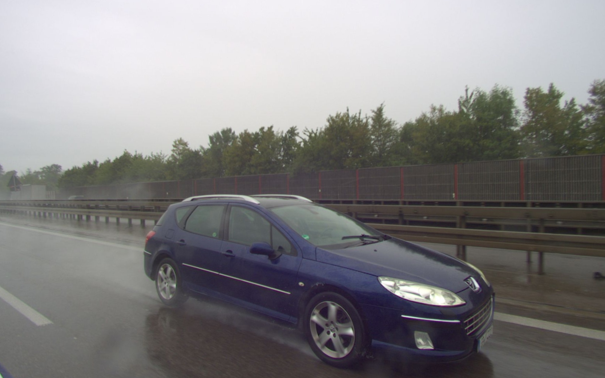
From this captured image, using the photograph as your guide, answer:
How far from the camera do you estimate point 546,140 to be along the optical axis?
26.9 metres

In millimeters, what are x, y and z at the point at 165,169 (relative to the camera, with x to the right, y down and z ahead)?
(-21384, -2934, 55563)

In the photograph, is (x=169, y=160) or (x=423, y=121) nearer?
(x=423, y=121)

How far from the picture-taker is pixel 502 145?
82.9ft

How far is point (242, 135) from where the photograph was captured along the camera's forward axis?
43.9m

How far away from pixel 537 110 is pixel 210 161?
35196 mm

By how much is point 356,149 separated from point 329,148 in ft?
8.01

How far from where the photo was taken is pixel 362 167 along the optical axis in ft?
108

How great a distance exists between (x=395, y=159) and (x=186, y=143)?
3763 cm

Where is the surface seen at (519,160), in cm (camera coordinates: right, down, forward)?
(1386, -176, 2396)

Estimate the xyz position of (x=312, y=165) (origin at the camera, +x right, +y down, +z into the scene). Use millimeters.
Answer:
(895, -2149, 34594)

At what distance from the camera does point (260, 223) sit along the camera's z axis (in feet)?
19.0

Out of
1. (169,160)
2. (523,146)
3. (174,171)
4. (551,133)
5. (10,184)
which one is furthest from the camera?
(169,160)

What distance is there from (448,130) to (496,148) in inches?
136

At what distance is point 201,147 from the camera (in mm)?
54488

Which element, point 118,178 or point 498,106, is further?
point 118,178

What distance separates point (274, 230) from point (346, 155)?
1093 inches

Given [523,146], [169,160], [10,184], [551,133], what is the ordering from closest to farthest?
[551,133] < [523,146] < [10,184] < [169,160]

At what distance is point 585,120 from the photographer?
23718 mm

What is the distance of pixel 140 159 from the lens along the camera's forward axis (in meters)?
63.8

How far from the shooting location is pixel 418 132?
109 ft

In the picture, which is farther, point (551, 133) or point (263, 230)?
point (551, 133)

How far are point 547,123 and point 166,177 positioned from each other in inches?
1896
